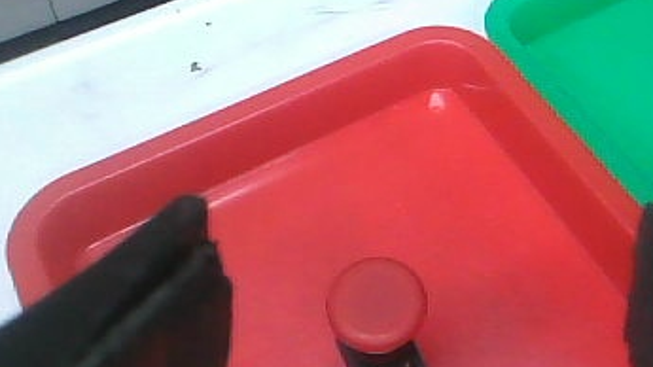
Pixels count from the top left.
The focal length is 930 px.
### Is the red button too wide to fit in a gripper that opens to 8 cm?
no

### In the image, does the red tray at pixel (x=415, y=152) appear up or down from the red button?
up

